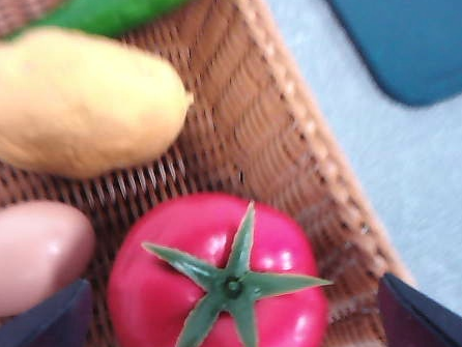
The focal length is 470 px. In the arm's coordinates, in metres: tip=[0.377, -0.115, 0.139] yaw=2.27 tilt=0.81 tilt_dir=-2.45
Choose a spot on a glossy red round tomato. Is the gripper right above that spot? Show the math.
Glossy red round tomato: pixel (220, 300)
Going straight down, the gripper lands at: (239, 311)
Offset right in the image ≈ -0.007 m
Offset up in the image ≈ 0.003 m
Image right, in the arm's axes = (cos(yaw), sin(yaw)) = (cos(2.27), sin(2.27)) = (-0.644, 0.765)
Image up, in the arm's axes = (-sin(yaw), cos(yaw)) = (-0.765, -0.644)
Move = offset right * image right + offset up * image up = -0.007 * (-0.644, 0.765) + 0.003 * (-0.765, -0.644) = (0.002, -0.007) m
Target = tip + move = (0.377, -0.115) + (0.002, -0.007) = (0.379, -0.122) m
Length of the move = sqrt(0.002^2 + (-0.007)^2) = 0.007 m
Lined up (within 0.02 m)? 0.007 < 0.02, so yes
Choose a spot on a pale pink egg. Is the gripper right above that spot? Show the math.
Pale pink egg: pixel (17, 257)
Going straight down, the gripper lands at: (239, 311)
Offset right in the image ≈ -0.088 m
Offset up in the image ≈ 0.026 m
Image right, in the arm's axes = (cos(yaw), sin(yaw)) = (cos(2.27), sin(2.27)) = (-0.644, 0.765)
Image up, in the arm's axes = (-sin(yaw), cos(yaw)) = (-0.765, -0.644)
Move = offset right * image right + offset up * image up = -0.088 * (-0.644, 0.765) + 0.026 * (-0.765, -0.644) = (0.037, -0.084) m
Target = tip + move = (0.377, -0.115) + (0.037, -0.084) = (0.414, -0.199) m
Length of the move = sqrt(0.037^2 + (-0.084)^2) = 0.092 m
Lined up (within 0.02 m)? 0.092 >= 0.02, so no
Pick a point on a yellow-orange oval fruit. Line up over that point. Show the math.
Yellow-orange oval fruit: pixel (73, 100)
Going straight down, the gripper lands at: (239, 311)
Offset right in the image ≈ -0.067 m
Offset up in the image ≈ 0.085 m
Image right, in the arm's axes = (cos(yaw), sin(yaw)) = (cos(2.27), sin(2.27)) = (-0.644, 0.765)
Image up, in the arm's axes = (-sin(yaw), cos(yaw)) = (-0.765, -0.644)
Move = offset right * image right + offset up * image up = -0.067 * (-0.644, 0.765) + 0.085 * (-0.765, -0.644) = (-0.022, -0.106) m
Target = tip + move = (0.377, -0.115) + (-0.022, -0.106) = (0.355, -0.221) m
Length of the move = sqrt((-0.022)^2 + (-0.106)^2) = 0.108 m
Lined up already (within 0.02 m)? 0.108 >= 0.02, so no
